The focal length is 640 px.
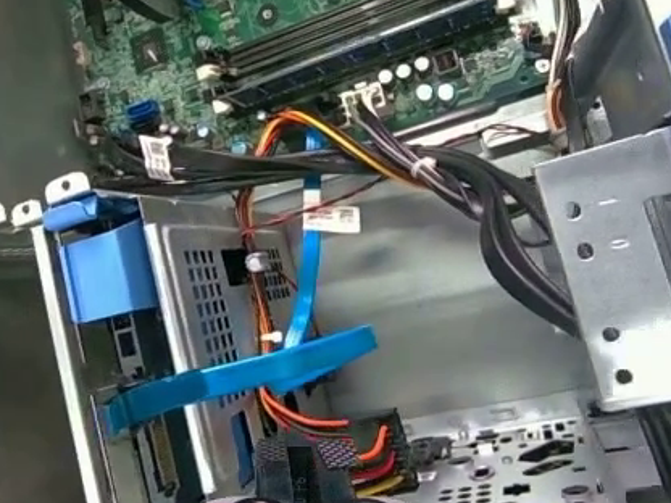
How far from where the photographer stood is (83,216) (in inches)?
7.70

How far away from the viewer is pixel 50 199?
0.665 feet

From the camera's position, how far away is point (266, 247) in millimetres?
294

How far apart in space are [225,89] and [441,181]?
13.3cm

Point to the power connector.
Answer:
(371, 448)

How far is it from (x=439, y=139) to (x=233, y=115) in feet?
0.352

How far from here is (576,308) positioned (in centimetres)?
16.1

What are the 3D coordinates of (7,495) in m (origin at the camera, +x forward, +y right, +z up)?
(0.234, -0.125, -0.094)

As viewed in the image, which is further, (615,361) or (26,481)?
(26,481)

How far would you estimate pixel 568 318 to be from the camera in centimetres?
19.5

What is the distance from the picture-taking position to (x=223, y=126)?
0.341 m

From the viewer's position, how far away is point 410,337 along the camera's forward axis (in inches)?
13.30

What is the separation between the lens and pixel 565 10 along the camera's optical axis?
0.296 m

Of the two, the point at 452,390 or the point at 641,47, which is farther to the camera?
the point at 452,390

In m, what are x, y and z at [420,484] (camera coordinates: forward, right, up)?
(0.266, 0.033, -0.094)

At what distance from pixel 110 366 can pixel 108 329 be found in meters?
0.012

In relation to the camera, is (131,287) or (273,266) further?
(273,266)

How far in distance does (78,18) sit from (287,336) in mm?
238
